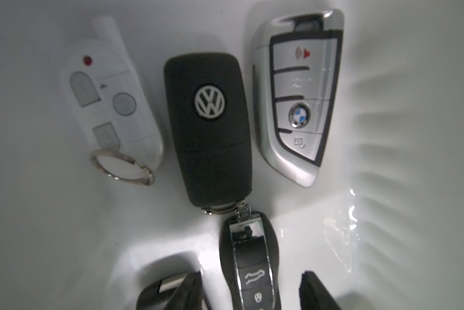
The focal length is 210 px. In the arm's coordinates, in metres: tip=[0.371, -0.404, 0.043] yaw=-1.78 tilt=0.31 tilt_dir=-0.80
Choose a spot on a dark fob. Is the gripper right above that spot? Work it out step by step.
Dark fob: at (156, 297)
Going straight down, the gripper lands at: (247, 271)
Offset right in the image: about -0.047 m
Offset up in the image: about -0.018 m
Image right, in the arm's axes = (cos(yaw), sin(yaw)) = (cos(-1.78), sin(-1.78)) = (-0.208, -0.978)
Image up, in the arm's axes = (-sin(yaw), cos(yaw)) = (0.978, -0.208)
Move = offset right * image right + offset up * image up = -0.047 * (-0.208, -0.978) + (-0.018) * (0.978, -0.208) = (-0.008, 0.050) m
Goal = tip + move = (0.371, -0.404) + (-0.008, 0.050) = (0.363, -0.354) m
Distance to move = sqrt((-0.008)^2 + 0.050^2) = 0.051 m
Lined up (within 0.02 m)? 0.051 >= 0.02, so no
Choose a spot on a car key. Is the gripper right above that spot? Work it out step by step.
Car key: at (250, 282)
Going straight down, the gripper lands at: (247, 271)
Offset right in the image: about 0.001 m
Offset up in the image: about -0.006 m
Image right, in the arm's axes = (cos(yaw), sin(yaw)) = (cos(-1.78), sin(-1.78)) = (-0.208, -0.978)
Image up, in the arm's axes = (-sin(yaw), cos(yaw)) = (0.978, -0.208)
Move = offset right * image right + offset up * image up = 0.001 * (-0.208, -0.978) + (-0.006) * (0.978, -0.208) = (-0.006, 0.000) m
Goal = tip + move = (0.371, -0.404) + (-0.006, 0.000) = (0.365, -0.404) m
Distance to move = sqrt((-0.006)^2 + 0.000^2) = 0.006 m
Lined up (within 0.02 m)? 0.006 < 0.02, so yes
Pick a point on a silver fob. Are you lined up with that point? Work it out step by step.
Silver fob: at (299, 99)
Going straight down, the gripper lands at: (247, 271)
Offset right in the image: about 0.026 m
Offset up in the image: about 0.076 m
Image right, in the arm's axes = (cos(yaw), sin(yaw)) = (cos(-1.78), sin(-1.78)) = (-0.208, -0.978)
Image up, in the arm's axes = (-sin(yaw), cos(yaw)) = (0.978, -0.208)
Move = offset right * image right + offset up * image up = 0.026 * (-0.208, -0.978) + 0.076 * (0.978, -0.208) = (0.069, -0.041) m
Goal = tip + move = (0.371, -0.404) + (0.069, -0.041) = (0.440, -0.445) m
Distance to move = sqrt(0.069^2 + (-0.041)^2) = 0.080 m
Lined up (within 0.02 m)? 0.080 >= 0.02, so no
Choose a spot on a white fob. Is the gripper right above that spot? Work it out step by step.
White fob: at (109, 105)
Going straight down, the gripper lands at: (247, 271)
Offset right in the image: about -0.060 m
Offset up in the image: about 0.074 m
Image right, in the arm's axes = (cos(yaw), sin(yaw)) = (cos(-1.78), sin(-1.78)) = (-0.208, -0.978)
Image up, in the arm's axes = (-sin(yaw), cos(yaw)) = (0.978, -0.208)
Move = offset right * image right + offset up * image up = -0.060 * (-0.208, -0.978) + 0.074 * (0.978, -0.208) = (0.085, 0.043) m
Goal = tip + move = (0.371, -0.404) + (0.085, 0.043) = (0.456, -0.361) m
Distance to move = sqrt(0.085^2 + 0.043^2) = 0.095 m
Lined up (within 0.02 m)? 0.095 >= 0.02, so no
